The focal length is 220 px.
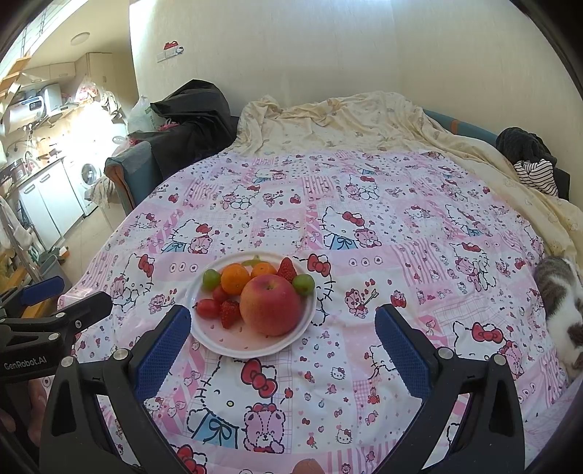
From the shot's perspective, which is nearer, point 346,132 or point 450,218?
point 450,218

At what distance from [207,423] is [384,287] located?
1.005 feet

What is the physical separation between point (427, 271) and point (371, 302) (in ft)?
0.387

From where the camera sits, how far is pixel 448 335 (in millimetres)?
224

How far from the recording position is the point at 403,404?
0.171 meters

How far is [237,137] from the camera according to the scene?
1211 millimetres

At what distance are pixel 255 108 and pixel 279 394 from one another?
1.501 metres

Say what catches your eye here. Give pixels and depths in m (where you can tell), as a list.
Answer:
- cat [561,306]
- white plate [222,341]: 0.283 m
- cream sheet [357,120]: 1.173 m
- big red apple [270,305]: 0.264 m

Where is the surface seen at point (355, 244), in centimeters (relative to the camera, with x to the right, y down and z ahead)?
(13.3, 0.3, 39.8)

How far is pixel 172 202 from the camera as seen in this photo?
0.541m

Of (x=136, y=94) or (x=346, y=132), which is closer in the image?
(x=346, y=132)

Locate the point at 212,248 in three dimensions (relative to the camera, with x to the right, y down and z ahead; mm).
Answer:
(-134, 11, 419)

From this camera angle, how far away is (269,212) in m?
0.524

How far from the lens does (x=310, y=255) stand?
38.5cm

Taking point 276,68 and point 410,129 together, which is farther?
point 276,68

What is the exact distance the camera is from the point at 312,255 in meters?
0.385

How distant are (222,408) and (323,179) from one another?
23.18 inches

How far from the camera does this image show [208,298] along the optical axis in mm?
341
